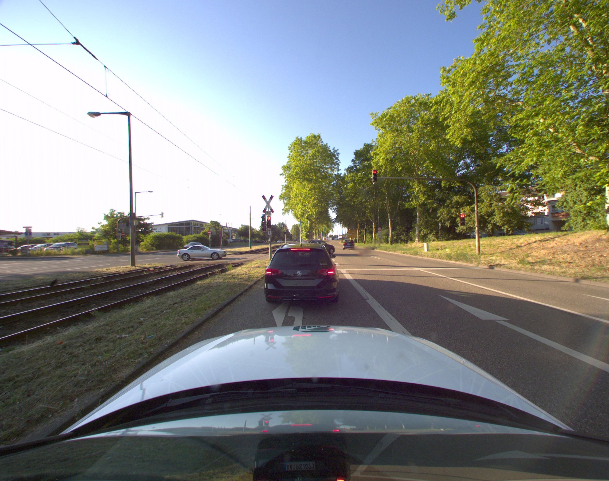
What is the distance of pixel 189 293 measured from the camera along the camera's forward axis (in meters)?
6.22

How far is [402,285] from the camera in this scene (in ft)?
24.7

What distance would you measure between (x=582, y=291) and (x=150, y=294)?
1243 centimetres

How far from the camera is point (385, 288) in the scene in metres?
7.04

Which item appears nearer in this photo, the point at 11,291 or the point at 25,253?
the point at 11,291

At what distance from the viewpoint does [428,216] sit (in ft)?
114

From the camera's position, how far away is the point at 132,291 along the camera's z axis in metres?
7.70

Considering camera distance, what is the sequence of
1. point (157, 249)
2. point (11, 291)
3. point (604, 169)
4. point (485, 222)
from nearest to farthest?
point (11, 291), point (604, 169), point (485, 222), point (157, 249)

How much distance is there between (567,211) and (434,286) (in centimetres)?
1997

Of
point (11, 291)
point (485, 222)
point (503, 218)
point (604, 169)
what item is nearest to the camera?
point (11, 291)

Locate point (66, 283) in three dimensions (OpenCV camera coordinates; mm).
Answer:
(-10159, 1818, 9545)

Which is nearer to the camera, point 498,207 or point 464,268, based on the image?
point 464,268

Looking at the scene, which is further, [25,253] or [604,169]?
[25,253]

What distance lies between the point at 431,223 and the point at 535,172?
76.6 ft

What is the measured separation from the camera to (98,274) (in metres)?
11.5

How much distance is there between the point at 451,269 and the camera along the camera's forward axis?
11098 mm

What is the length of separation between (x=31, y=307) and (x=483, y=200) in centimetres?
3521

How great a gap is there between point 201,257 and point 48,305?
1367cm

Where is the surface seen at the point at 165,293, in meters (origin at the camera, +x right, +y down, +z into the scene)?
(-4.04, 1.51, 6.41)

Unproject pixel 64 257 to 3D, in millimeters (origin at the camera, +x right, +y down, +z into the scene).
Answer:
(-30283, 2237, 28200)

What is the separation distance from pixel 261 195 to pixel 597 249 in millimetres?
17503

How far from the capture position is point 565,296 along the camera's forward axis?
19.1 ft

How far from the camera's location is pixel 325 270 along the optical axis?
4.97m
